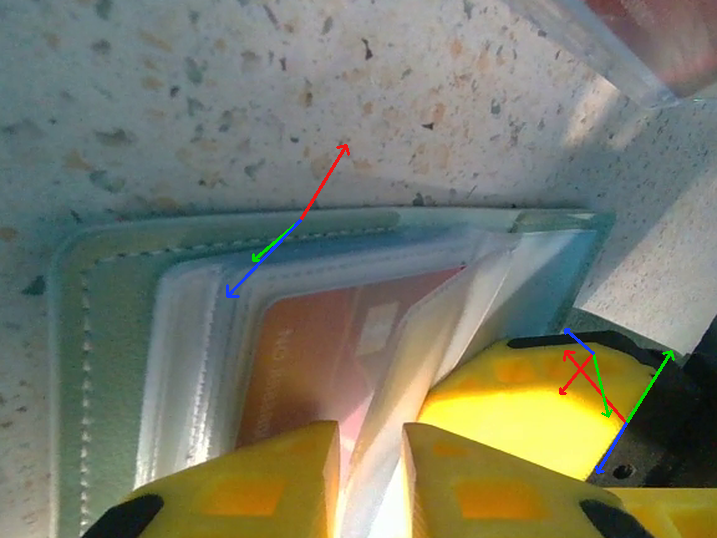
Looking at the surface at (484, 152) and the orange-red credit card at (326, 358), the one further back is the surface at (484, 152).
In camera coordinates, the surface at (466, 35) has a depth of 86 millimeters.
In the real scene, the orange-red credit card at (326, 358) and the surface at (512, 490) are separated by 35 millimeters, point to point.
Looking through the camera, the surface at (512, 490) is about 70 millimeters away.
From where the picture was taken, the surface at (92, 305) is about 63 millimeters away.
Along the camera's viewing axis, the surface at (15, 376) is 63 millimeters out.
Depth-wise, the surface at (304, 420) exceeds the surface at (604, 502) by 25 millimeters.
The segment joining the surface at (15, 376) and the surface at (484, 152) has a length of 93 millimeters.
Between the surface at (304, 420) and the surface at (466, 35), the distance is 75 millimeters.
